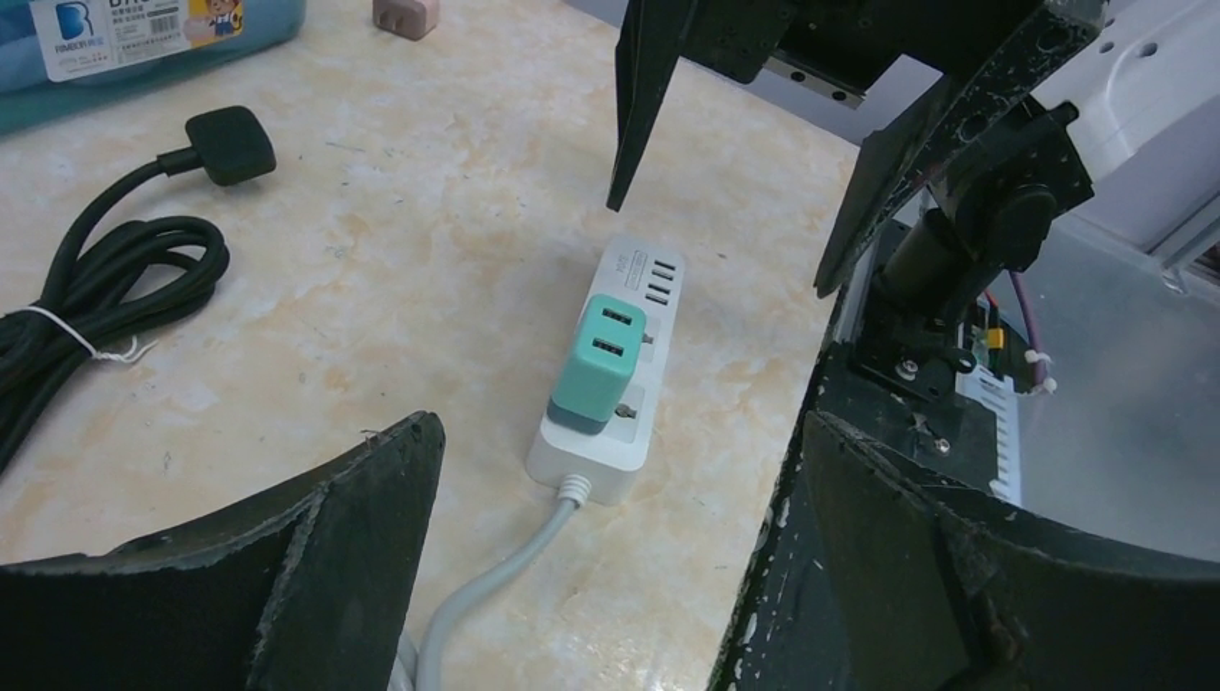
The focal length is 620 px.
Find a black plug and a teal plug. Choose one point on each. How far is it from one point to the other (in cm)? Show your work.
Black plug: pixel (230, 150), depth: about 32.3 cm
Teal plug: pixel (599, 367), depth: about 23.8 cm
Offset across the image: about 22.5 cm
Depth offset = 32.3 - 23.8 = 8.5 cm
Distance = sqrt(offset across the image^2 + depth offset^2) = sqrt(22.5^2 + 8.5^2) = 24.1 cm
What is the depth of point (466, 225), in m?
0.384
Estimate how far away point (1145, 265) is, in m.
0.619
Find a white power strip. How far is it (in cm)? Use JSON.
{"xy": [642, 272], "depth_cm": 35.3}
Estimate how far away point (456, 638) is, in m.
0.232
